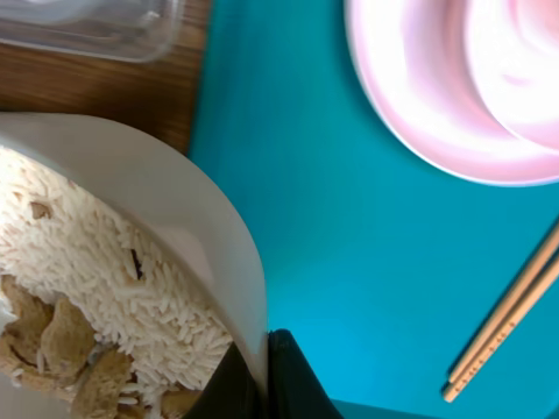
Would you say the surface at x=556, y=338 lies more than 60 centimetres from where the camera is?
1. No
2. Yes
1.

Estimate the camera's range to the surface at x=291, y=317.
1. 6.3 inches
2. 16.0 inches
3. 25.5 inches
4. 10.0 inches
4.

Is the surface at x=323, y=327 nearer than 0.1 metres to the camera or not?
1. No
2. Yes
1.

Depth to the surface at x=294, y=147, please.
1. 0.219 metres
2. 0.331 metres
1.

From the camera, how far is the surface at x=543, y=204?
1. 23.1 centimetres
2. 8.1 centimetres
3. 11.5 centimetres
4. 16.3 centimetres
1.

